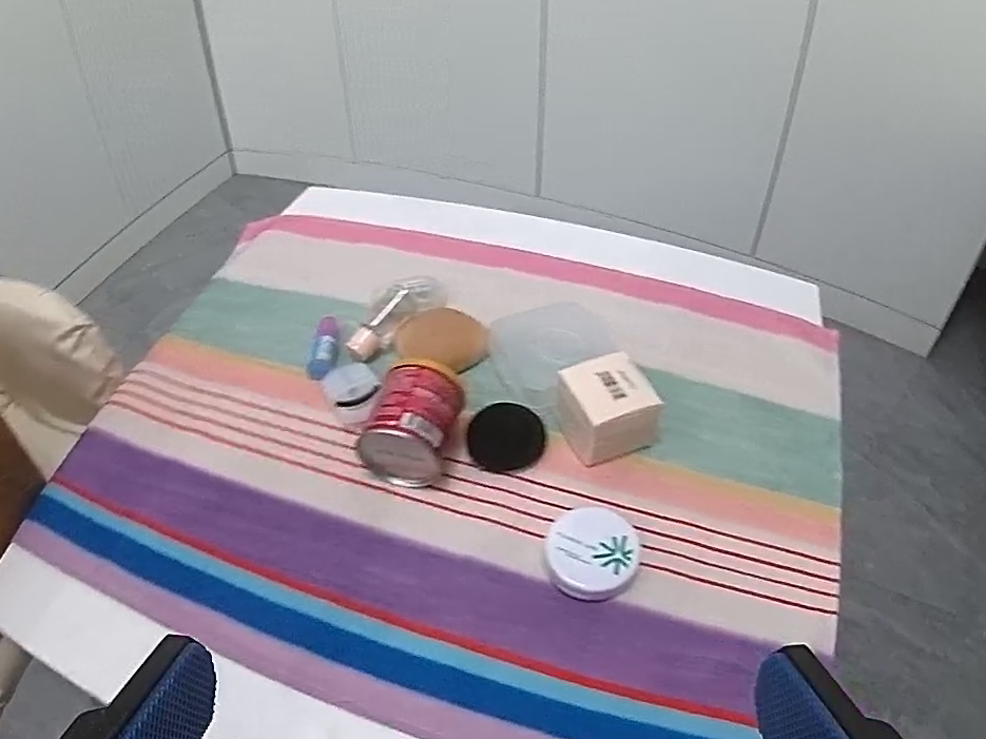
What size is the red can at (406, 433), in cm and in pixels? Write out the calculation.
Physical size ≈ 7.9 cm
Endpoints: (391, 482), (430, 361)
Size in pixels = √((430 − 391)² + (482 − 361)²) = 127 px
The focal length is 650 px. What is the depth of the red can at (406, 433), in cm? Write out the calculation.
Depth = focal length × physical size ÷ size in pixels = 650 × 7.9 ÷ 127 = 40.4 cm
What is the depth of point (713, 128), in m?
1.016
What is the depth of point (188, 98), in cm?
132.9
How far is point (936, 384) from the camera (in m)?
1.086
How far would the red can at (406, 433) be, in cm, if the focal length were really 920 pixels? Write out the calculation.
Depth = focal length × physical size ÷ size in pixels = 920 × 7.9 ÷ 127 = 57.2 cm
